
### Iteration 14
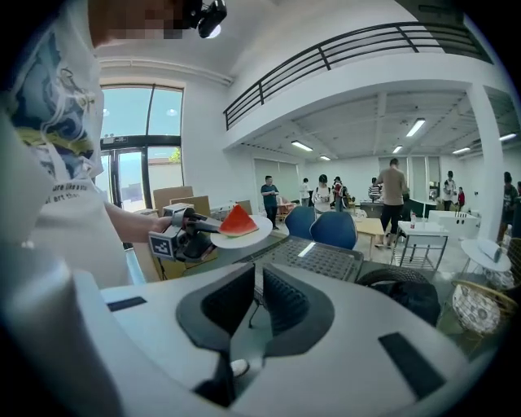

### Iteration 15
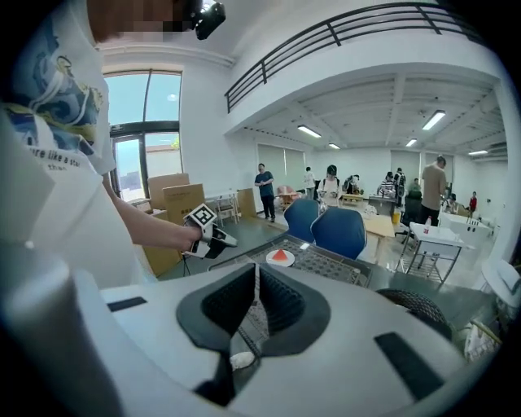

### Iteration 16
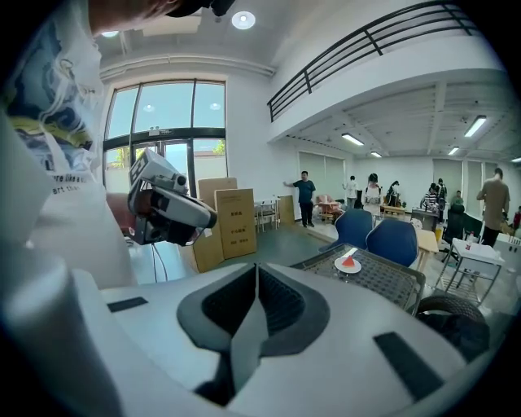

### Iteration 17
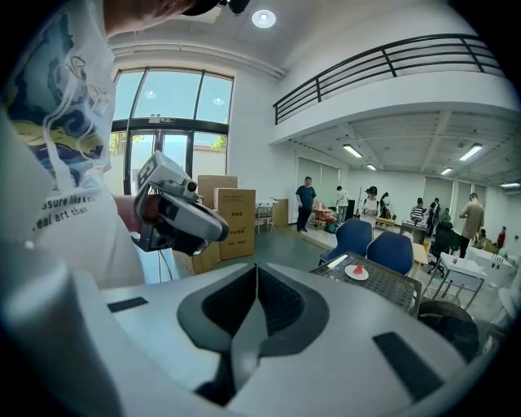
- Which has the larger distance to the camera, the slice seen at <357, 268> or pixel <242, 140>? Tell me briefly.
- Pixel <242, 140>, it's more distant.
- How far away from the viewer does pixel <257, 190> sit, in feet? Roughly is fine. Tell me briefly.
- Close to 12 ft.
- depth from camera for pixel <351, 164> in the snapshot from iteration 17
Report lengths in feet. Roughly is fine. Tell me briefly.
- Maybe 17 ft.
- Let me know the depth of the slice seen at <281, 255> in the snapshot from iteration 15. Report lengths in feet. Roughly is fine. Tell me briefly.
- Roughly 2 ft.
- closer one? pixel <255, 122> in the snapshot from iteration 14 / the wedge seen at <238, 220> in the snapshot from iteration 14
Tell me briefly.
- The wedge seen at <238, 220> in the snapshot from iteration 14 is closer to the camera.
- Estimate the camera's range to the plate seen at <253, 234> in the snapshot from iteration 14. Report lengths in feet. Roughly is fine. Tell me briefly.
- The depth is 1 ft.
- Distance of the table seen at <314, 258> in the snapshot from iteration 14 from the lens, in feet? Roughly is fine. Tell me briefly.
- About 2 ft.
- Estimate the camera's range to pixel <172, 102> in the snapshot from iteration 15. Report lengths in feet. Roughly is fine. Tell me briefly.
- Its depth is about 7 ft.
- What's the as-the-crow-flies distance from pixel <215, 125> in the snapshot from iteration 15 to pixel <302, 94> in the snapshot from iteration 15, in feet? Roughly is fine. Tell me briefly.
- approx 8 ft
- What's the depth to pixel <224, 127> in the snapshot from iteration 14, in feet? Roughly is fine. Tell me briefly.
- About 11 ft from the camera.
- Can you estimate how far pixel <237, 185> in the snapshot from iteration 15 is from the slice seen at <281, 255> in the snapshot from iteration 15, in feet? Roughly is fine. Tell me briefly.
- That's roughly 11 ft.
